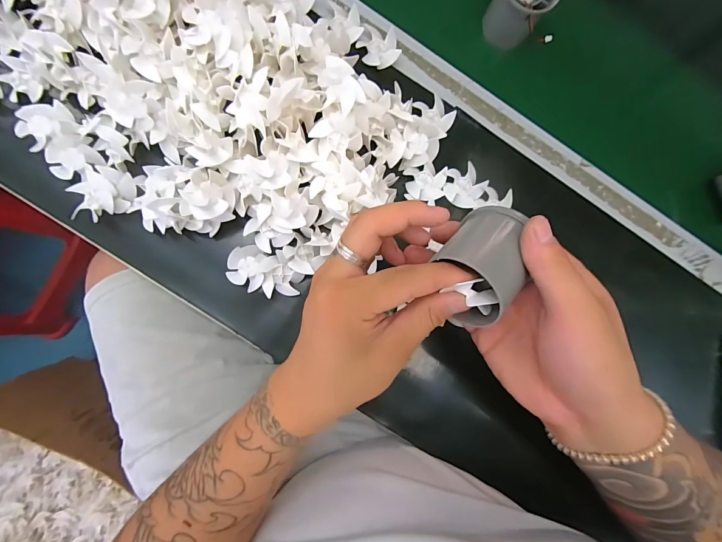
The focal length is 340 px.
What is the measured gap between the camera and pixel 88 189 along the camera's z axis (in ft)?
0.97

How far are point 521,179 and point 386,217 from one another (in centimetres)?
22.5

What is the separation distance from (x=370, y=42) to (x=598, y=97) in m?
0.39

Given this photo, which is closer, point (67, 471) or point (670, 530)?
point (670, 530)

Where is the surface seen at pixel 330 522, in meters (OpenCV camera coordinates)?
(-0.024, 0.198, 0.270)

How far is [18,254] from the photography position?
3.544ft

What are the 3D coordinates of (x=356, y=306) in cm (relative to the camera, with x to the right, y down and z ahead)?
(-0.2, 1.9, 18.2)

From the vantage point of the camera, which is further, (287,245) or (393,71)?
(393,71)

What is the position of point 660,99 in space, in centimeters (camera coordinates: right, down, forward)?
(39.4, -22.5, 45.4)

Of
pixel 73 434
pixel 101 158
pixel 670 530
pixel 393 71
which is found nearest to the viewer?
pixel 670 530

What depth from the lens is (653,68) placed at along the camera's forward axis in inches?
17.86

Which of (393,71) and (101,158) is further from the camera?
(393,71)

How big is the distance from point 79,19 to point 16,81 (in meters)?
0.09

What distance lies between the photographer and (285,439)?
0.718ft

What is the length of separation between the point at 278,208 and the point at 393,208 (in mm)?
130

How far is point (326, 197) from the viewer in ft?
0.96

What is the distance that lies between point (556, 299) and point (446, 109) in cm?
23.9

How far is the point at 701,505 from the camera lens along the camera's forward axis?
0.22m

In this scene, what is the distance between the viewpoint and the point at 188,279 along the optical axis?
1.029 feet

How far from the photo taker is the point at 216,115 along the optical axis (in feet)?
0.92

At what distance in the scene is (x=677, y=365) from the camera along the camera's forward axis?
0.37 meters

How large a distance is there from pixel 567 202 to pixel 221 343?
43.7cm

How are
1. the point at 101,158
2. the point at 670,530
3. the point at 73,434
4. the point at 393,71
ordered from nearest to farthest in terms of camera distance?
the point at 670,530, the point at 101,158, the point at 393,71, the point at 73,434
